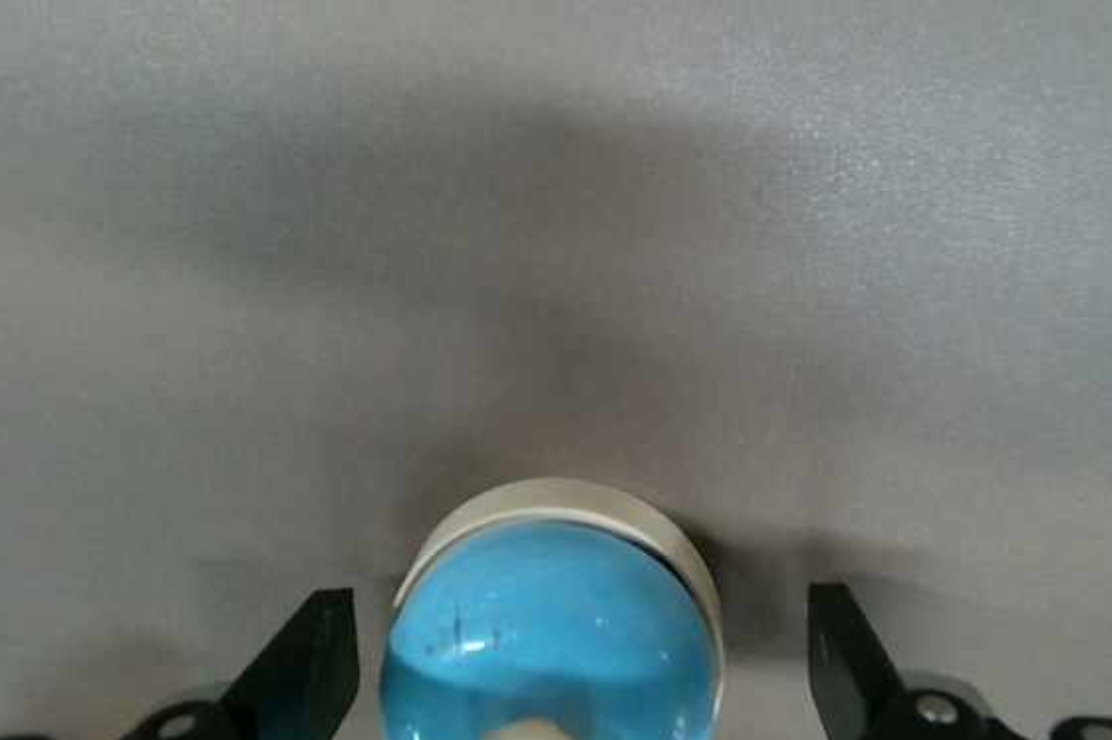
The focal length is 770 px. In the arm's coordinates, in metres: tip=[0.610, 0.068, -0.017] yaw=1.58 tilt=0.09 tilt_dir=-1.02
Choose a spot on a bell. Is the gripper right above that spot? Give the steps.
Bell: pixel (553, 625)
Where the gripper would land: (581, 599)
Error right in the picture ~ 0.001 m
Error up in the picture ~ 0.018 m, after correcting for the viewing angle (in raw pixels, the point is below the landing spot)
Picture right, in the arm's axes = (cos(yaw), sin(yaw)) = (cos(1.58), sin(1.58)) = (-0.009, 1.000)
Picture up, in the arm's axes = (-sin(yaw), cos(yaw)) = (-1.000, -0.009)
Move = error right * picture right + error up * picture up = 0.001 * (-0.009, 1.000) + 0.018 * (-1.000, -0.009) = (-0.018, 0.001) m
Target = tip + move = (0.610, 0.068) + (-0.018, 0.001) = (0.592, 0.069) m
Length of the move = sqrt((-0.018)**2 + 0.001**2) = 0.018 m
Lined up (within 0.02 m)? 0.018 < 0.02, so yes
